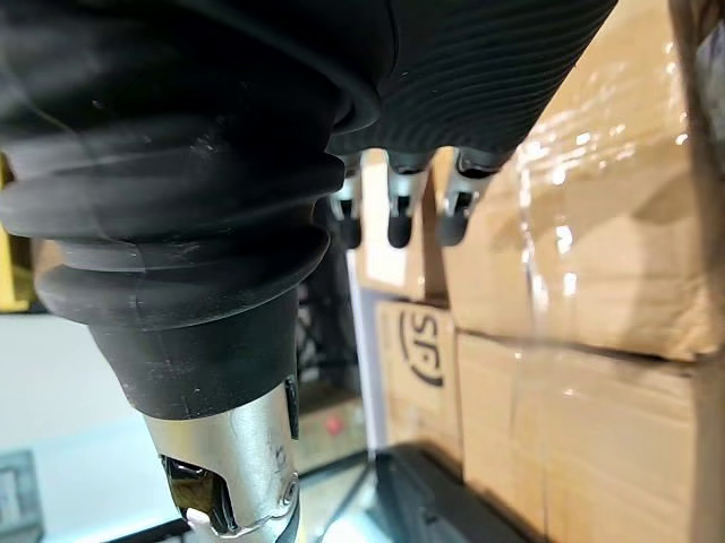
Operator: Hey, which is nearer the camera, the spot at pixel 283,420 or the spot at pixel 238,197?
Robot: The spot at pixel 238,197.
Operator: How far is the spot at pixel 283,420 away from the spot at pixel 121,337? No need to be exact. Spell it out.
Robot: Two inches.
Operator: Estimate how far from the lens the spot at pixel 190,358 is. No need to be exact. Spell it out.
Robot: Three inches.
Operator: Please report the distance between the lens and the spot at pixel 144,365. No need to be exact. Spell it out.
Robot: Three inches.
Operator: Tell me the distance from the camera to the spot at pixel 192,402. No need to be exact. Spell it out.
Robot: Three inches.
Operator: Compute the depth of the spot at pixel 399,132 in camera coordinates. No need to be exact. Spell it out.
Robot: Three inches.
Operator: How far would I have to move to get from the spot at pixel 399,132 to the spot at pixel 238,197 in a straight line? No need to be exact. Spell it out.
Robot: Two inches.
